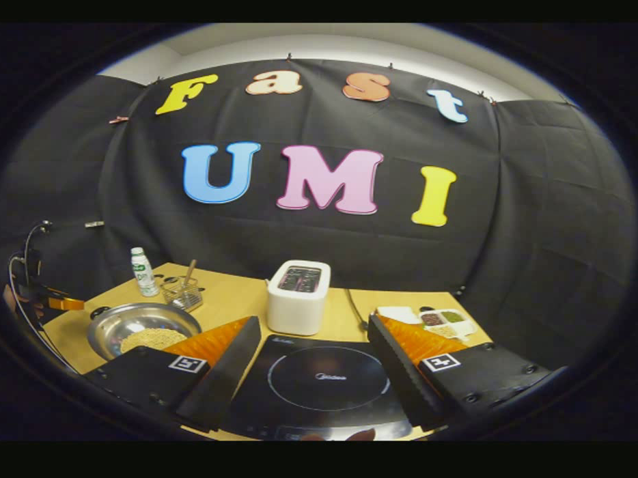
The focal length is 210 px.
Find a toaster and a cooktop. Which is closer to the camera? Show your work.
Toaster: pixel (298, 297), depth: about 38.6 cm
Cooktop: pixel (326, 382), depth: about 26.2 cm
Compare the depths: 26.2 < 38.6
Closer: cooktop
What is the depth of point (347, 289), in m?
0.682
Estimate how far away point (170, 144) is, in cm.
61.1
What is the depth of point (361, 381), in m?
0.266
